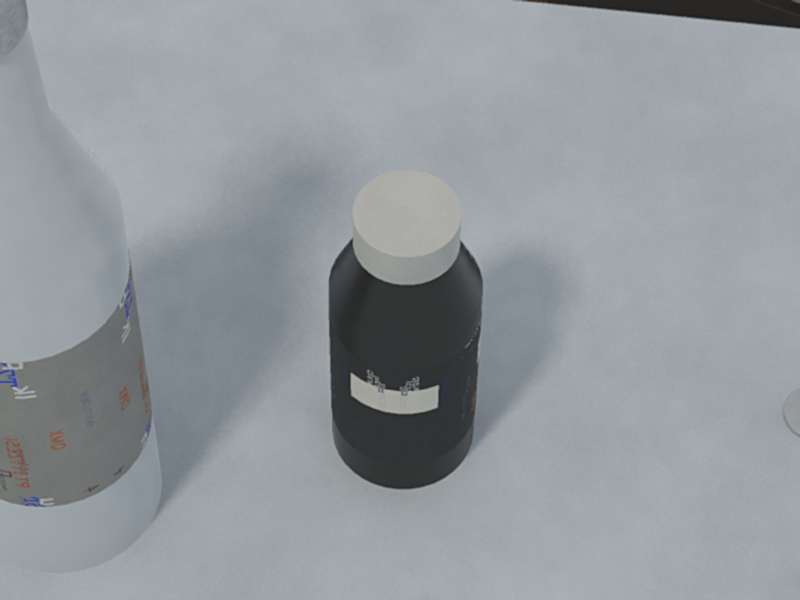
The z-distance from the camera to pixel [98, 211] is 59 cm.
The bottle at [404, 334] is at a depth of 65 cm.
In this image, the depth of pixel [444, 395] is roughly 67 cm.
The estimated depth of pixel [226, 523] from the camera is 71 cm.
Between pixel [365, 196] and pixel [132, 219], the nearer to the camera turns out to be pixel [365, 196].
